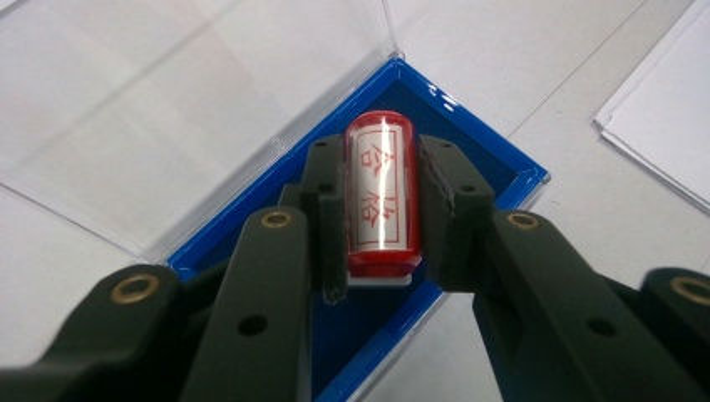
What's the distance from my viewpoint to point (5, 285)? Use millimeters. 153 mm
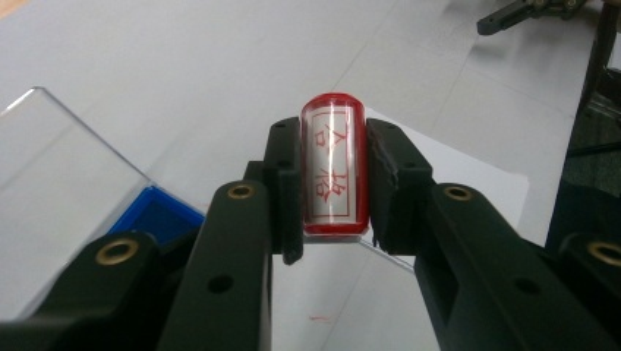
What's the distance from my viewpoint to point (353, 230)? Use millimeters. 101 mm
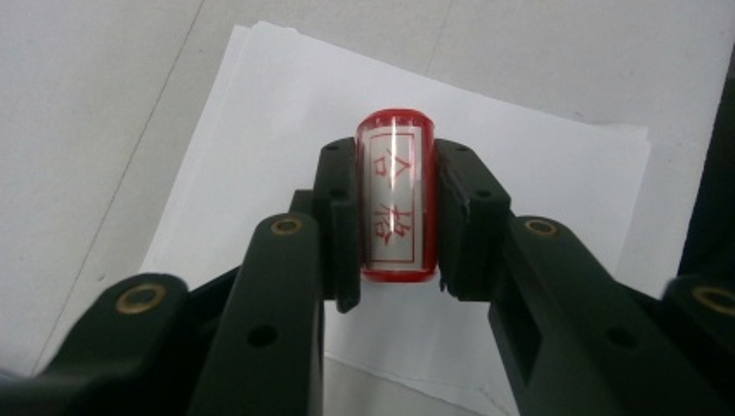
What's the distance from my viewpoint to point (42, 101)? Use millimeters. 141 mm
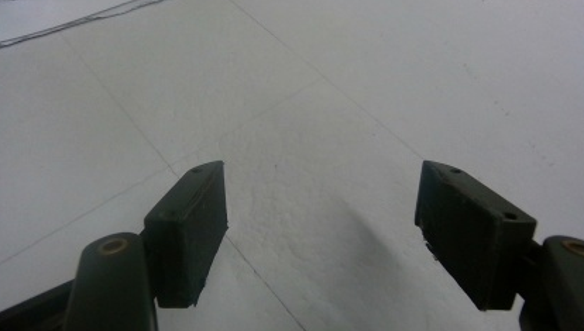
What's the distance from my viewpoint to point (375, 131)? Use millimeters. 152 mm
